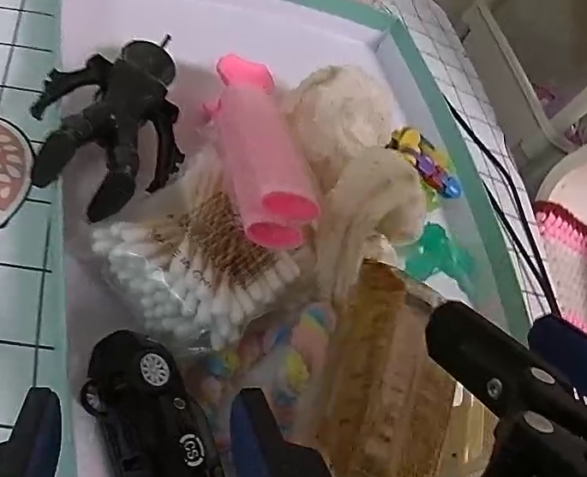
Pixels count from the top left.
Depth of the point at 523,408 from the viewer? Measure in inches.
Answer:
Estimated at 4.3in.
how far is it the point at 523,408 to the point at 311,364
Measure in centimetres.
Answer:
Estimated: 6.4cm.
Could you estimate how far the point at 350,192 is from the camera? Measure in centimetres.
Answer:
The camera is 19.1cm from the point at 350,192.
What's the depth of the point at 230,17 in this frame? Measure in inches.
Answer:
It's about 11.7in away.
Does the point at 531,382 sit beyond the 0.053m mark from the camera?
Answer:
yes
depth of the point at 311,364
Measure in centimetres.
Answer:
15.1cm or so.
